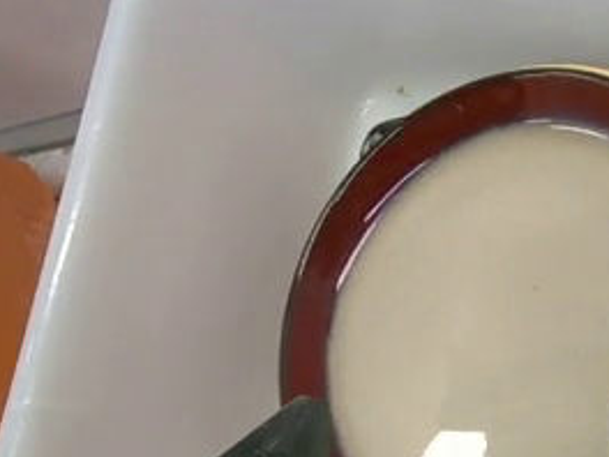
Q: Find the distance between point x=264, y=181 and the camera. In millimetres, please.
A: 431 millimetres
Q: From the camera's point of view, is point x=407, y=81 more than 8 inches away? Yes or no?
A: yes
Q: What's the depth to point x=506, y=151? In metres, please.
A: 0.350 metres
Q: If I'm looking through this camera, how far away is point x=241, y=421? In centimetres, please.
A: 43.2 centimetres
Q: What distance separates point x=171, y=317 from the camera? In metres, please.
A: 0.409 metres
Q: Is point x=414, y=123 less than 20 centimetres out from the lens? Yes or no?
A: no
